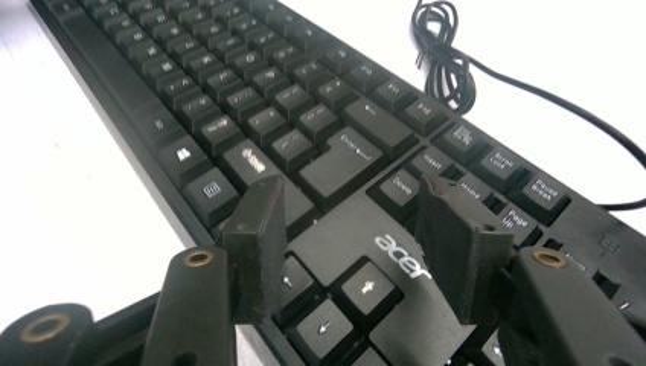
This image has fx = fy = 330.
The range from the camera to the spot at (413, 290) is 112 mm.
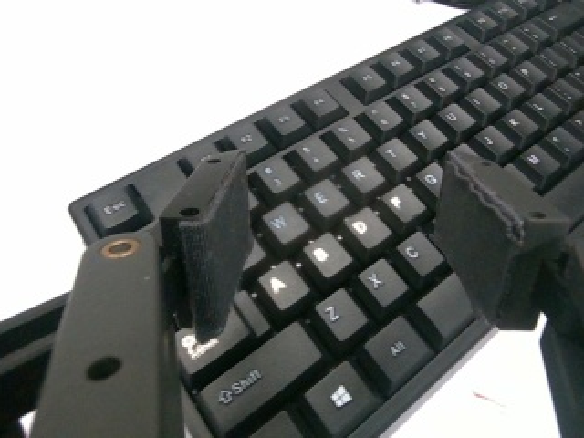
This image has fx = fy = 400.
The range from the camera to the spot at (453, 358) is 129 mm.
